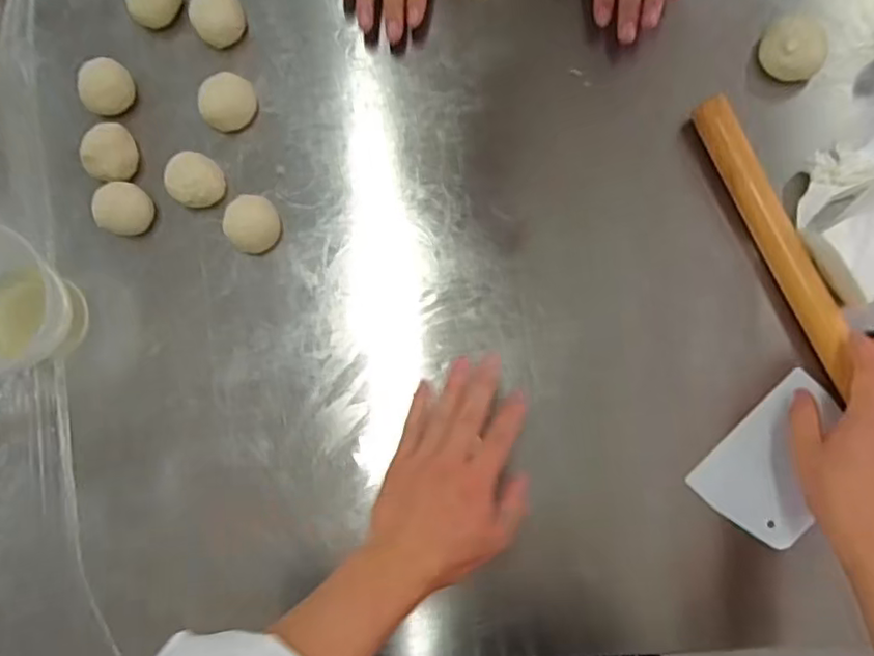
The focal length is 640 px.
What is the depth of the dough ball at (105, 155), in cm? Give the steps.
Edge pixels: (78, 152), (139, 152)
Actual span: about 5.4 cm
Span in pixels = 139 - 78 = 61 px
Distance = focal length * actual span / span in pixels = 640 * 5.4 / 61 = 56.7 cm
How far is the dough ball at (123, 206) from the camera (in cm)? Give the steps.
Edge pixels: (90, 209), (156, 209)
Actual span: about 5.7 cm
Span in pixels = 156 - 90 = 66 px
Distance = focal length * actual span / span in pixels = 640 * 5.7 / 66 = 55.3 cm
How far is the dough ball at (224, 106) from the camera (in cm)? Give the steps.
Edge pixels: (227, 71), (227, 133)
Actual span: about 5.4 cm
Span in pixels = 133 - 71 = 62 px
Distance = focal length * actual span / span in pixels = 640 * 5.4 / 62 = 55.7 cm
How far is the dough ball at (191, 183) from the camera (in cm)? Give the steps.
Edge pixels: (163, 180), (226, 180)
Actual span: about 5.4 cm
Span in pixels = 226 - 163 = 63 px
Distance = focal length * actual span / span in pixels = 640 * 5.4 / 63 = 54.9 cm
